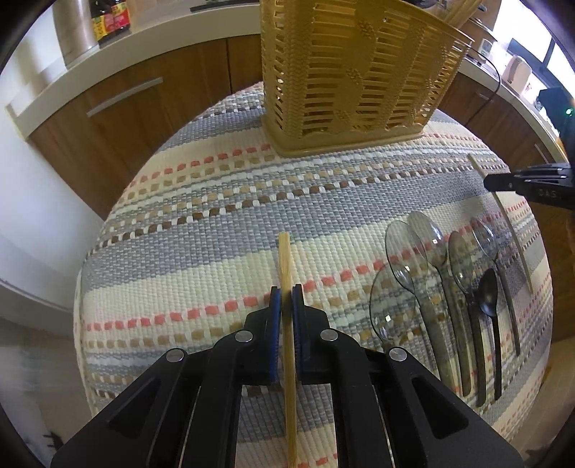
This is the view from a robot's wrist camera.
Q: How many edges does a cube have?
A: A cube has 12 edges.
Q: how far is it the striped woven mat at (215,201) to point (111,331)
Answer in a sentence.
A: The estimated distance from point (111,331) to the striped woven mat at (215,201) is 0.130 m.
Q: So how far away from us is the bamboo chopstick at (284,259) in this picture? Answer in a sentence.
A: In this image, the depth of the bamboo chopstick at (284,259) is roughly 0.139 m.
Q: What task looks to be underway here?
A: picking up thin wooden sticks
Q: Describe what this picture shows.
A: A black gripper reaches over a wooden stick on a striped woven mat, with several spoons to the right, a tan perforated basket behind, and another gripper at the right edge.
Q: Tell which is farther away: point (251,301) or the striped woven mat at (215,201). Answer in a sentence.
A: Measured from the camera, the farther of point (251,301) and the striped woven mat at (215,201) is the striped woven mat at (215,201).
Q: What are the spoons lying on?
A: a striped woven mat
